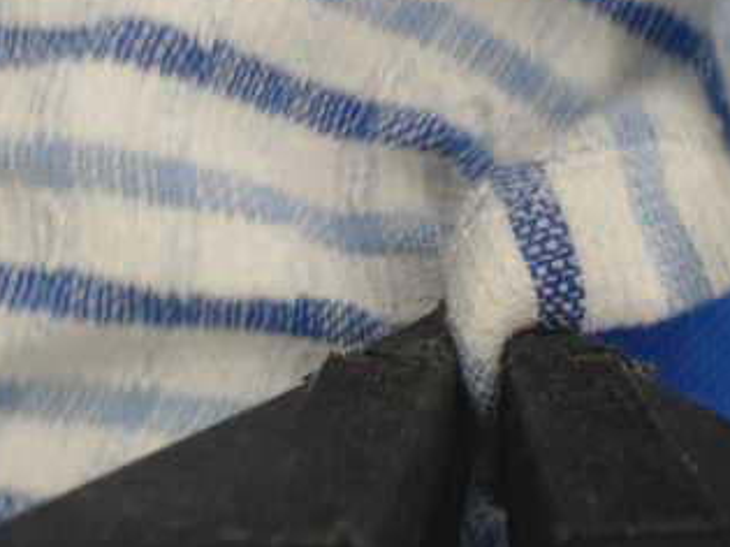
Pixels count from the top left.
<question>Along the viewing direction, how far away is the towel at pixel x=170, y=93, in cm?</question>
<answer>about 15.5 cm</answer>
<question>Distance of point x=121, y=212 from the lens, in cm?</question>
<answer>about 15.2 cm</answer>
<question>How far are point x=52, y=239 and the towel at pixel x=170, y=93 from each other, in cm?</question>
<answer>about 1.9 cm</answer>
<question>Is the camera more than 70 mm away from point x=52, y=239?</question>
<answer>yes</answer>
